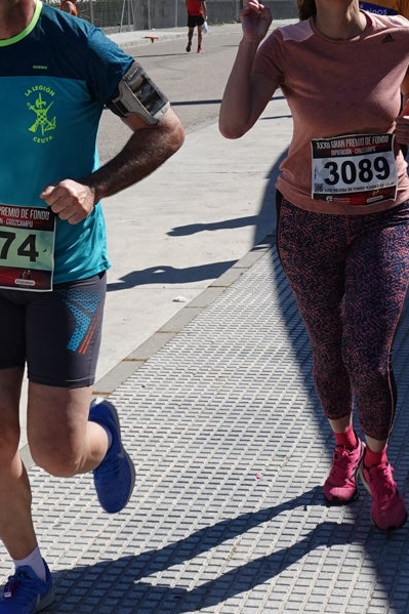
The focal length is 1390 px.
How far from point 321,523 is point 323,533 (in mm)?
87

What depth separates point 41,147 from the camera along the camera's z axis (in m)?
3.58

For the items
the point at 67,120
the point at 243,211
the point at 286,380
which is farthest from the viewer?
the point at 243,211

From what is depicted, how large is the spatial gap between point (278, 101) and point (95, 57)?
17.5m

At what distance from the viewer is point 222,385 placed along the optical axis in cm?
608

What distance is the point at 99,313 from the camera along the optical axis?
12.5 ft

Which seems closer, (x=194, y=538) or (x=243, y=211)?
(x=194, y=538)

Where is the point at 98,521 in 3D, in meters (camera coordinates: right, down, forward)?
(-0.35, 0.71, 4.63)

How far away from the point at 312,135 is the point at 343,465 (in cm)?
115

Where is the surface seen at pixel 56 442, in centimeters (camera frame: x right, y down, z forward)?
(-40, 37, 378)

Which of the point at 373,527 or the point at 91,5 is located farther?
the point at 91,5

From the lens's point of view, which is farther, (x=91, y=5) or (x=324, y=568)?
(x=91, y=5)

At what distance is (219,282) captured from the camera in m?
8.18

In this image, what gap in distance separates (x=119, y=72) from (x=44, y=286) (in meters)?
0.60

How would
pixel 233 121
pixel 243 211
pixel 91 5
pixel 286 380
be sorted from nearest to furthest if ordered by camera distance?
pixel 233 121
pixel 286 380
pixel 243 211
pixel 91 5

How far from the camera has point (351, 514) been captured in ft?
15.2

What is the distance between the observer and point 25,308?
147 inches

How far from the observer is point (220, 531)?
177 inches

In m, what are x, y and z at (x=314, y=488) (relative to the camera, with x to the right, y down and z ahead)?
(0.38, 0.62, 4.85)

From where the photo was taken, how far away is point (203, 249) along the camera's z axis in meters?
9.33

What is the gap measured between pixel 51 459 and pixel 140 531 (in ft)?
2.61

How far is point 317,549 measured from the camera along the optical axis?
14.2ft

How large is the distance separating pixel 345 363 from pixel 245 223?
5860 mm
